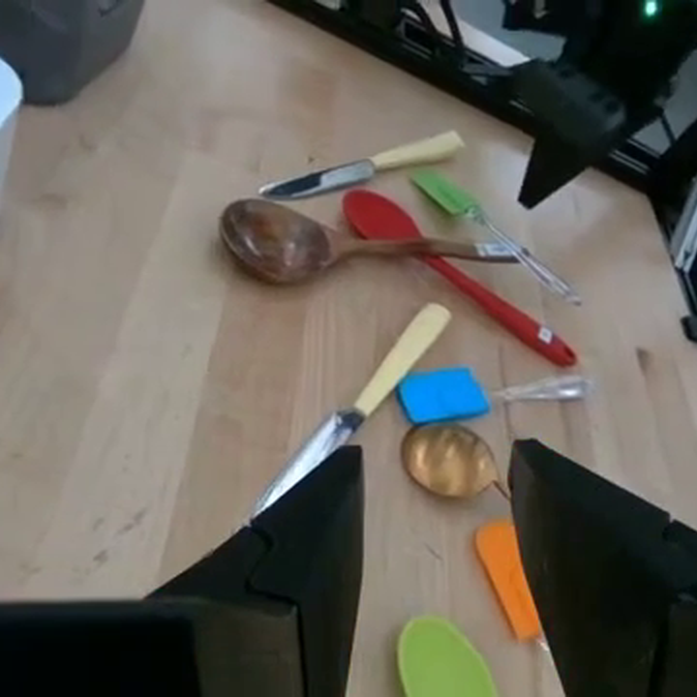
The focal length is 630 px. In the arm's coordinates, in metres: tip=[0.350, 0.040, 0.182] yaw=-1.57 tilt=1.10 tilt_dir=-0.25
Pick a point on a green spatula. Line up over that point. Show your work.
Green spatula: pixel (448, 194)
Going straight down, the gripper lands at: (186, 685)
Offset right in the image: about 0.128 m
Offset up in the image: about 0.352 m
Image right, in the arm's axes = (cos(yaw), sin(yaw)) = (cos(-1.57), sin(-1.57)) = (0.001, -1.000)
Image up, in the arm's axes = (-sin(yaw), cos(yaw)) = (1.000, 0.001)
Move = offset right * image right + offset up * image up = 0.128 * (0.001, -1.000) + 0.352 * (1.000, 0.001) = (0.352, -0.128) m
Target = tip + move = (0.350, 0.040) + (0.352, -0.128) = (0.702, -0.088) m
Distance to move = sqrt(0.352^2 + (-0.128)^2) = 0.375 m
Lined up to begin with (within 0.02 m)? 0.375 >= 0.02, so no
